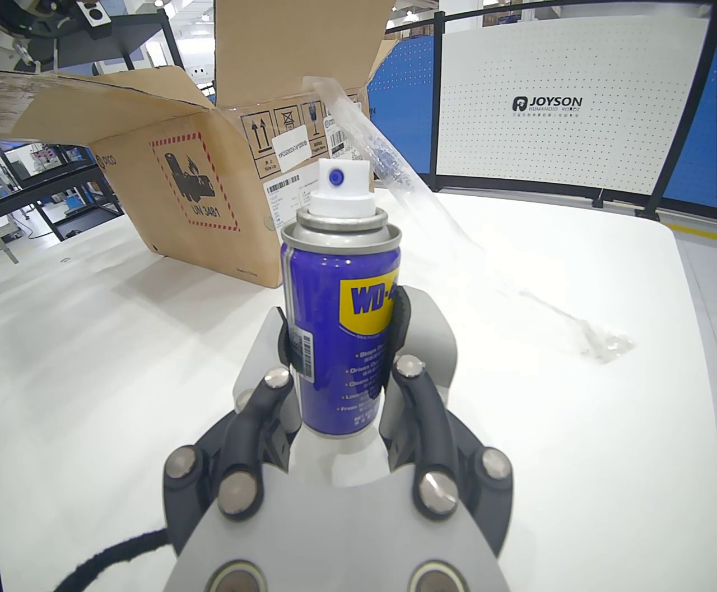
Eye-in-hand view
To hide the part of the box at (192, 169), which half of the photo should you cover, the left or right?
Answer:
left
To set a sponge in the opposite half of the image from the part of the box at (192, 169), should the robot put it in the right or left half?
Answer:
right
